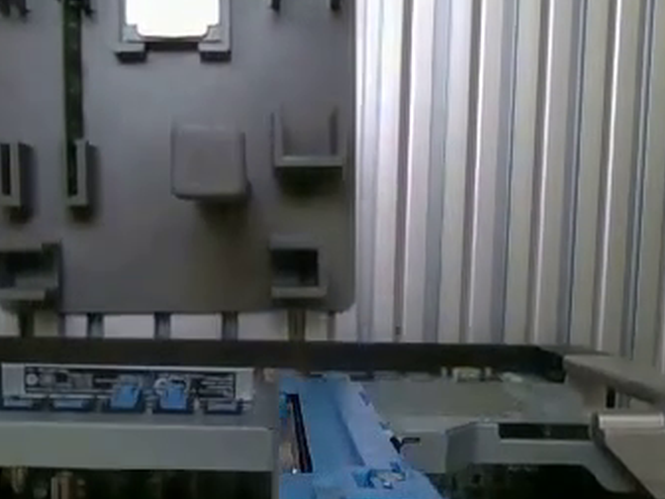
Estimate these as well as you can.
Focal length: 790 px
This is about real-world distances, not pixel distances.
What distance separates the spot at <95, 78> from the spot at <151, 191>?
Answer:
~0.068 m
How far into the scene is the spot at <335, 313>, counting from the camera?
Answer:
~0.459 m
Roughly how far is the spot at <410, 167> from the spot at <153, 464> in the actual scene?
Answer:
~0.249 m
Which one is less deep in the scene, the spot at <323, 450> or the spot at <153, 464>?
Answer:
The spot at <323, 450>
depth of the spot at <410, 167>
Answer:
~0.463 m
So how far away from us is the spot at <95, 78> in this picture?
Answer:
~0.438 m
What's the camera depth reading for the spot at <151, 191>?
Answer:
~0.445 m
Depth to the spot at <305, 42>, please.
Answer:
~0.452 m
